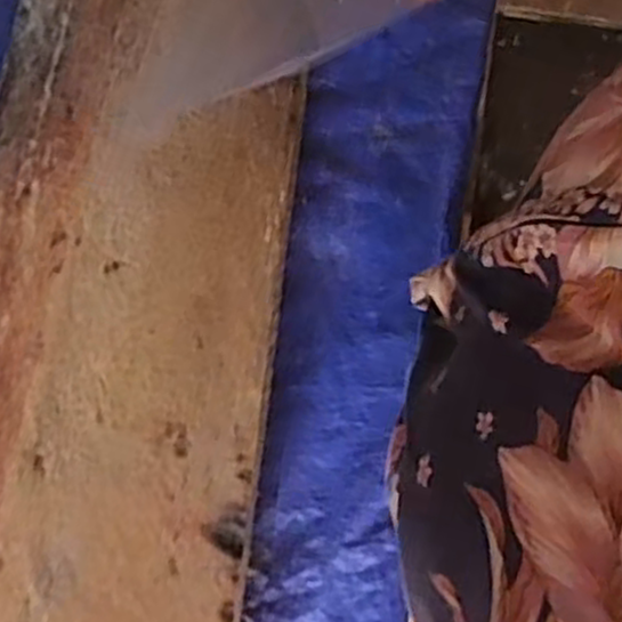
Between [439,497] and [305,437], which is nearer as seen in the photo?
[439,497]

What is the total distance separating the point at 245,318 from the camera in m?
0.48

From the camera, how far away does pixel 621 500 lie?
9.76 inches

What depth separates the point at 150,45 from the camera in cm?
50.9

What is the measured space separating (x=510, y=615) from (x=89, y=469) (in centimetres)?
26.9

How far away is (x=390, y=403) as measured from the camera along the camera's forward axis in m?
0.47

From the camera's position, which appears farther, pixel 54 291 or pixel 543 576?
pixel 54 291

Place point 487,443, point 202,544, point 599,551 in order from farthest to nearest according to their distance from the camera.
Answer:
point 202,544 → point 487,443 → point 599,551

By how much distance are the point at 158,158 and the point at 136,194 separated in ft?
0.08

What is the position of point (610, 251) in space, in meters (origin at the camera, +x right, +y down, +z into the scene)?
(0.097, -0.019, 0.274)

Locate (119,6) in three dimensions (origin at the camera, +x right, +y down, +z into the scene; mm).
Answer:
(-115, -182, 517)

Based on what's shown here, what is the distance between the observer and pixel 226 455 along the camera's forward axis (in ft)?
1.54

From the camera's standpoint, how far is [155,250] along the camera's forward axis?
0.49 metres

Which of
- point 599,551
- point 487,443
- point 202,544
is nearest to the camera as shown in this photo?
point 599,551

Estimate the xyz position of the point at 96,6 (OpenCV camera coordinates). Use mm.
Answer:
(-129, -183, 520)

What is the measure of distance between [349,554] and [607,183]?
258 millimetres

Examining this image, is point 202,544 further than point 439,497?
Yes

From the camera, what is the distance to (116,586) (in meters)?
0.47

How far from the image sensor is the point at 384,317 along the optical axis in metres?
0.48

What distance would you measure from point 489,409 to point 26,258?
30.3 centimetres

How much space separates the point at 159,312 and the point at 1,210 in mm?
111

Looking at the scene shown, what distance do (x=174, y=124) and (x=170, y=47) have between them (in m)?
0.05

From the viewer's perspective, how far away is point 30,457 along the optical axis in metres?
0.49
